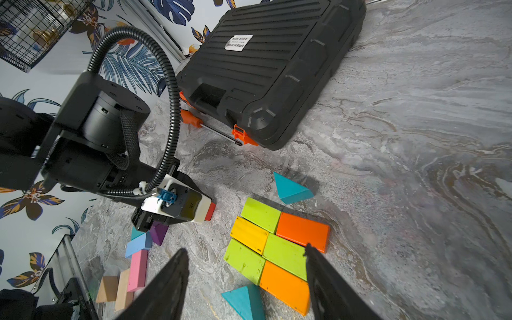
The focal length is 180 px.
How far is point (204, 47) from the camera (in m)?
0.468
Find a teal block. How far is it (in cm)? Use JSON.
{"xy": [244, 298], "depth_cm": 21.0}
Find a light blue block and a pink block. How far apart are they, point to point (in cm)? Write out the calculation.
Light blue block: at (292, 192), depth ≈ 23.1 cm
Pink block: at (139, 257), depth ≈ 34.6 cm
Gap across the image ≈ 30.1 cm
Depth gap = 34.6 - 23.1 = 11.5 cm
Straight-line distance = sqrt(gap across the image^2 + depth gap^2) = sqrt(30.1^2 + 11.5^2) = 32.2 cm
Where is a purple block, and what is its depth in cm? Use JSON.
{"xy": [159, 230], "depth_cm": 34.9}
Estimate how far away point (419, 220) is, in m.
0.184
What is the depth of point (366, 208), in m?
0.210
